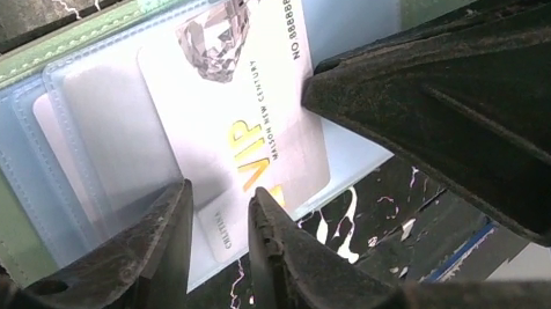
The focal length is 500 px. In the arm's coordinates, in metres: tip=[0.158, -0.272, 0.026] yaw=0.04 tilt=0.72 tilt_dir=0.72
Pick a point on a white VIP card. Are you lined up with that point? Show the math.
White VIP card: at (227, 66)
Spot straight below the gripper: (204, 185)
Gap right in the picture ≈ 0.008 m
Gap up in the picture ≈ 0.037 m
Picture right, in the arm's axes = (cos(yaw), sin(yaw)) = (cos(0.04), sin(0.04)) = (0.999, 0.040)
Picture up, in the arm's axes = (-sin(yaw), cos(yaw)) = (-0.040, 0.999)
Move = gap right × picture right + gap up × picture up = 0.008 × (0.999, 0.040) + 0.037 × (-0.040, 0.999) = (0.007, 0.037) m
New position = tip + move = (0.158, -0.272) + (0.007, 0.037) = (0.165, -0.235) m
Length of the move = √(0.007² + 0.037²) = 0.038 m
Lined up (within 0.02 m)? 0.038 ≥ 0.02, so no
